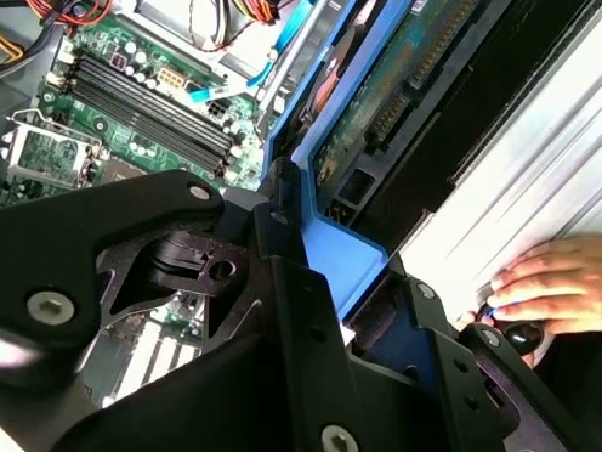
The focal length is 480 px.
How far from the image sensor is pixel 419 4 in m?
0.136

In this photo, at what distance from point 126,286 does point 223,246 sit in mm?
23

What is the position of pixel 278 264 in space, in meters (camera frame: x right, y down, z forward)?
(-0.004, 0.008, 0.096)

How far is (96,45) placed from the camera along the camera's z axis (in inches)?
14.18

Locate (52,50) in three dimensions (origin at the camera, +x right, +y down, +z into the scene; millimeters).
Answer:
(-188, -133, 364)

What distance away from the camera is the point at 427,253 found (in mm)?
468

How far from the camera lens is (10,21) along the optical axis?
0.362 meters

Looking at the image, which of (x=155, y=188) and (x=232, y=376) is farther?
(x=155, y=188)

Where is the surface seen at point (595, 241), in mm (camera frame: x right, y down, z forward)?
(273, 14, 446)

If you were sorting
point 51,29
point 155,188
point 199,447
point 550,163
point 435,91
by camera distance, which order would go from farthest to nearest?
point 550,163
point 51,29
point 435,91
point 155,188
point 199,447

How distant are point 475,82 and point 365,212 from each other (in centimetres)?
4.5

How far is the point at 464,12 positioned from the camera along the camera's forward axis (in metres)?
0.119

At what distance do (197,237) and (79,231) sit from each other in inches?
1.10

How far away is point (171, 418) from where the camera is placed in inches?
2.52

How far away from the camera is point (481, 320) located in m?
0.474

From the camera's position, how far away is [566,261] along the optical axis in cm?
43.3

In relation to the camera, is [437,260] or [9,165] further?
[437,260]

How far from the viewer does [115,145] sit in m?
0.397

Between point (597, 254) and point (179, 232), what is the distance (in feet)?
1.457

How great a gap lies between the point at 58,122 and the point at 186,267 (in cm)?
32.9

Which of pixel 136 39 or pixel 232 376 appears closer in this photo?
pixel 232 376

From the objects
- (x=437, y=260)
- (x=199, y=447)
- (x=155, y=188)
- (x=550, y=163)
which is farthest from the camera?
(x=437, y=260)
